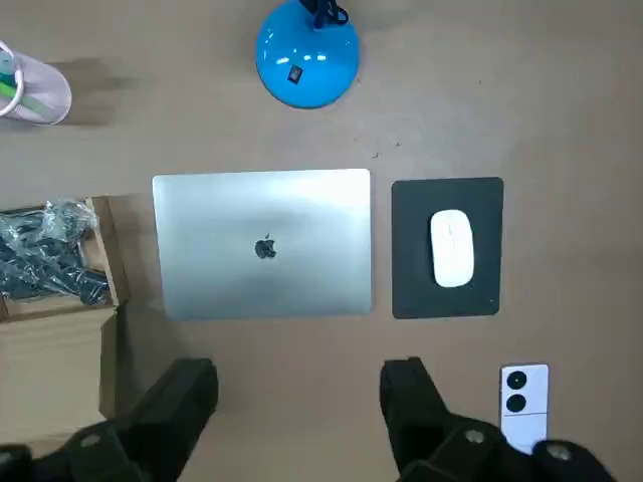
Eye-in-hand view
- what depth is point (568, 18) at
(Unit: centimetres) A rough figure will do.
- 53cm
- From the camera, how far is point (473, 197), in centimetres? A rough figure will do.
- 56cm
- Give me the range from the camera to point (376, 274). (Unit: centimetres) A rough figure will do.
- 58cm
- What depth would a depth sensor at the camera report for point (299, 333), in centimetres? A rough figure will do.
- 59cm
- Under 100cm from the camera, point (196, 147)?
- Yes
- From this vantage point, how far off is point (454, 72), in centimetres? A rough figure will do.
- 53cm
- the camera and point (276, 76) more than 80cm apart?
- No
